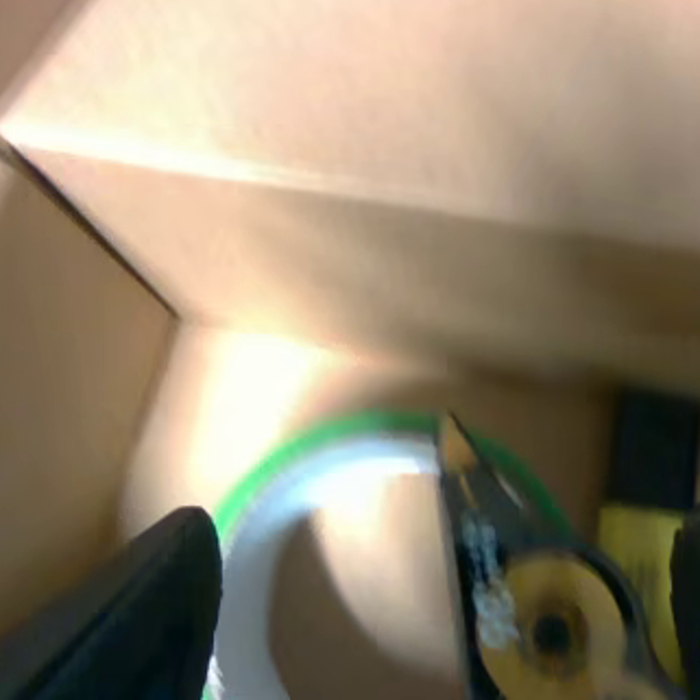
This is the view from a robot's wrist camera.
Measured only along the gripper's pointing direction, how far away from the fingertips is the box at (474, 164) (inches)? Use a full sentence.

Looking down the gripper's axis, the fingertips are behind the box at (474, 164) by 2.5 in.

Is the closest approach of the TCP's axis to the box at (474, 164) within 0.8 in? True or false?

False

